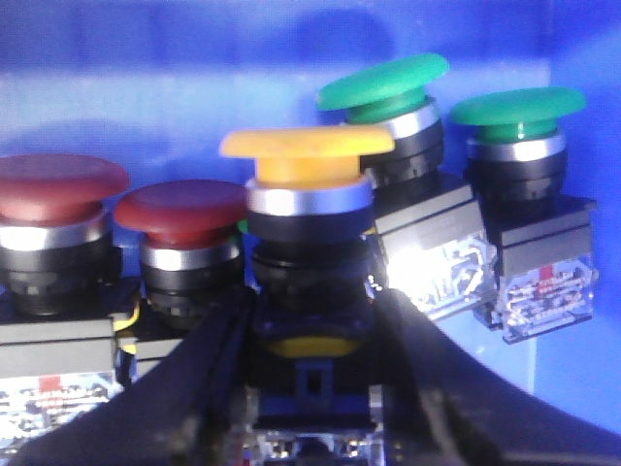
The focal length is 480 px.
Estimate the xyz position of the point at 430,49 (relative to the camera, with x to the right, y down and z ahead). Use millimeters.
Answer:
(37, -51, 149)

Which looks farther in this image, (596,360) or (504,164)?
(596,360)

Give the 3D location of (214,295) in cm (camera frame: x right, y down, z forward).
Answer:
(-2.5, 2.2, 12.6)

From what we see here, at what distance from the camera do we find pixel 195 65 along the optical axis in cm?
13.6

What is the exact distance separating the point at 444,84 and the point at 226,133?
7.1 centimetres

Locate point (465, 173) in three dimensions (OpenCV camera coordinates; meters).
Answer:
(0.051, -0.013, 0.158)

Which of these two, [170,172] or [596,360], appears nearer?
[170,172]

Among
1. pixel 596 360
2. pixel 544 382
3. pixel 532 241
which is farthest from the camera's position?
pixel 544 382

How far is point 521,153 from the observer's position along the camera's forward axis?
0.453 ft

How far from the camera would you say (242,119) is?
0.142 metres

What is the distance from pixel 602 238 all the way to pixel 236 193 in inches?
4.62

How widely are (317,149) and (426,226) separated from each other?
0.183 ft

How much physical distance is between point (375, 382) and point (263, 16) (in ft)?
0.334

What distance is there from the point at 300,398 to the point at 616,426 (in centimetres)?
13.0

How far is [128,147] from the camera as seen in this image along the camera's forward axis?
13.8cm

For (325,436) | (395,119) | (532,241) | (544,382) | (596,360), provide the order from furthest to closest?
(544,382) > (596,360) > (532,241) > (395,119) > (325,436)

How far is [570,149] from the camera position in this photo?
0.160 metres

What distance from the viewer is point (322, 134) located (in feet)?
0.300

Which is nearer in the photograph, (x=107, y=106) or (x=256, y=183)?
(x=256, y=183)

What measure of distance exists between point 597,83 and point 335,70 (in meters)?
0.079

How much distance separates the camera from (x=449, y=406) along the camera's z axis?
6.8 centimetres

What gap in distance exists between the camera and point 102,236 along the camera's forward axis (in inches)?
4.81

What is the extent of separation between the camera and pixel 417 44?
148mm
